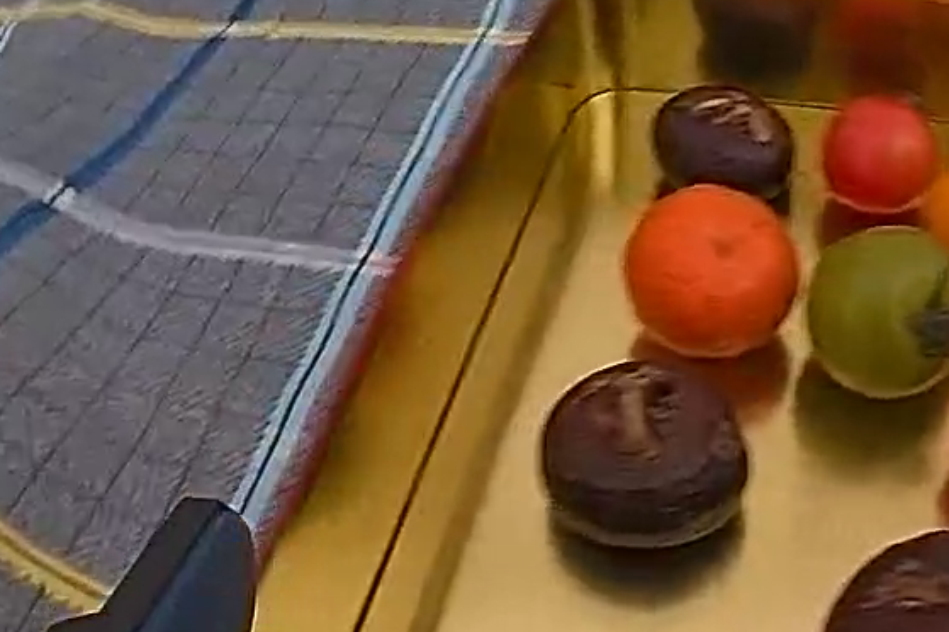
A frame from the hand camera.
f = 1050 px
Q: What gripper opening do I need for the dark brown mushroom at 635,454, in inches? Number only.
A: 1.5
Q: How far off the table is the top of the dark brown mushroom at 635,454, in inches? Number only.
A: 1.2
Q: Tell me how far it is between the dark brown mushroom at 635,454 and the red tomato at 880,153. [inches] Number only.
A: 4.2
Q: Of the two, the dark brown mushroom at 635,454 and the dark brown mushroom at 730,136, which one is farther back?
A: dark brown mushroom at 730,136
